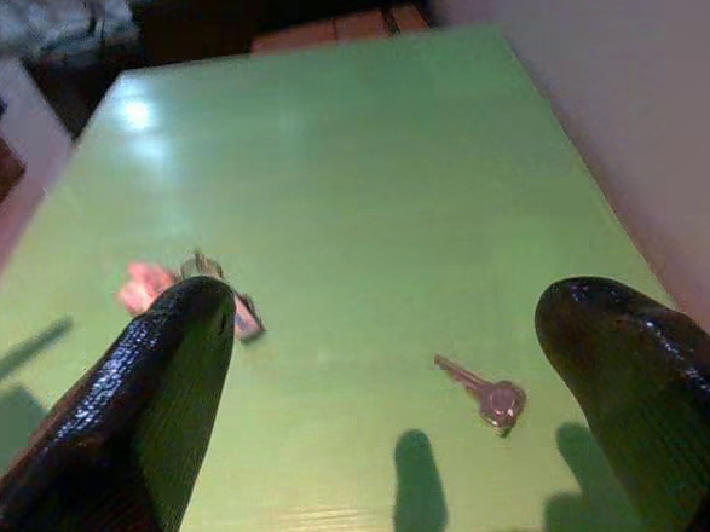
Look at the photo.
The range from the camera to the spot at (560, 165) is 13.5in.
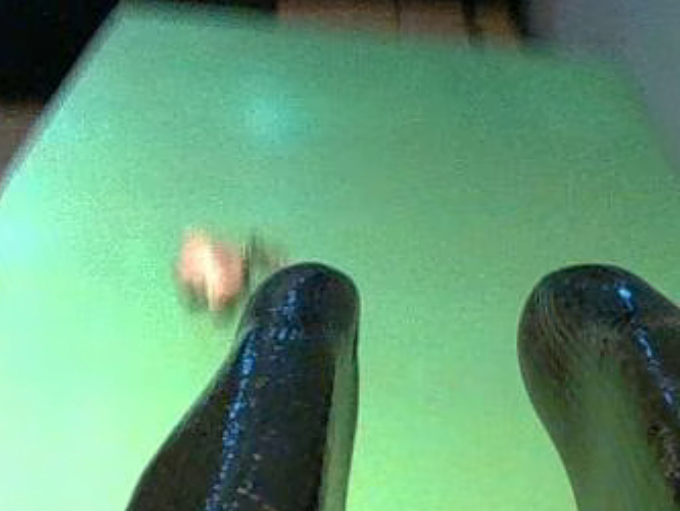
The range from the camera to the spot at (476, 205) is 20.3in.
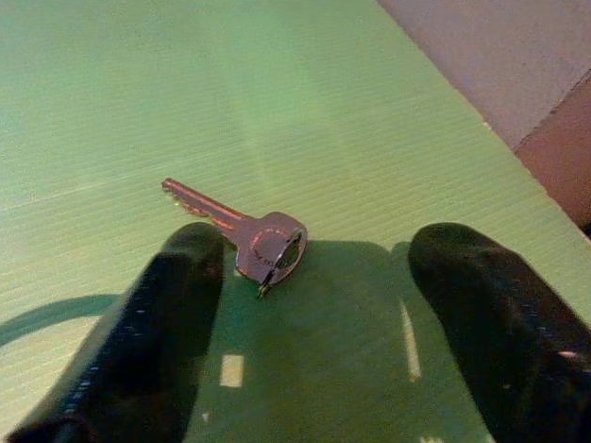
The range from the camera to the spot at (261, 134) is 5.7in.
